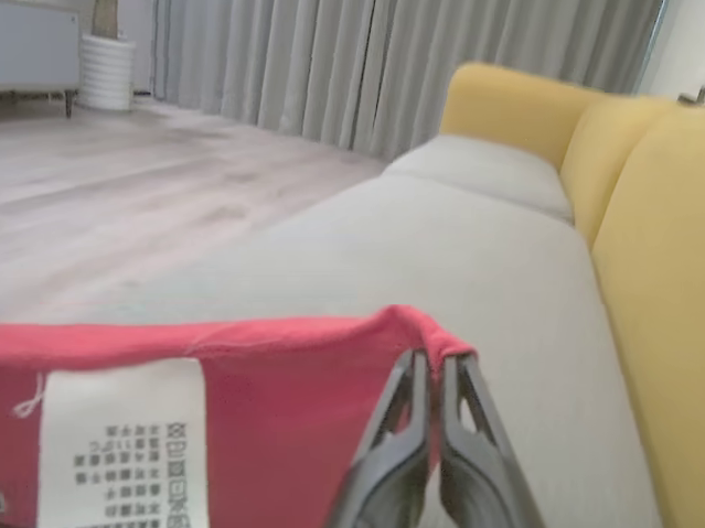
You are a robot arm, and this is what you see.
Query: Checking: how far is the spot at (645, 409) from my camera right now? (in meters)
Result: The spot at (645, 409) sits about 0.580 meters away.
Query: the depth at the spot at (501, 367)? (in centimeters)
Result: I'd say 51.9 centimeters.
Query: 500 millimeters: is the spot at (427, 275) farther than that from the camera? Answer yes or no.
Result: Yes.
